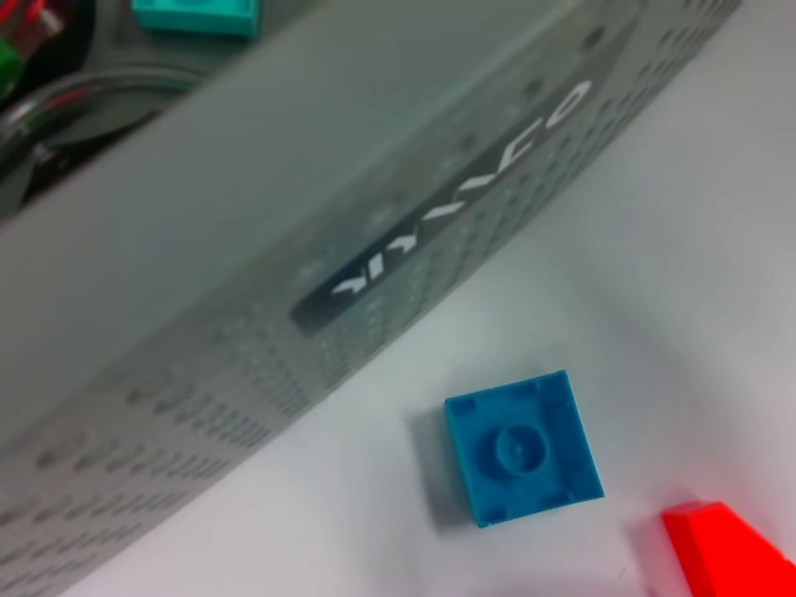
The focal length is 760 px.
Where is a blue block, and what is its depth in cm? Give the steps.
Location: (522, 449)
Edge pixels: (459, 465), (584, 432)
Apparent size = sqrt((584 - 459)**2 + (465 - 432)**2) = 129 px
True size ~ 3.1 cm
Distance = focal length * true size / apparent size = 760 * 3.1 / 129 = 18.3 cm
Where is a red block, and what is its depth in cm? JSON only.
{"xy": [728, 547], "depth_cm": 17.7}
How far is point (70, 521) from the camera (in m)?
0.10
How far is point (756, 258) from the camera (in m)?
0.21
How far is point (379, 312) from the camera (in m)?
0.13
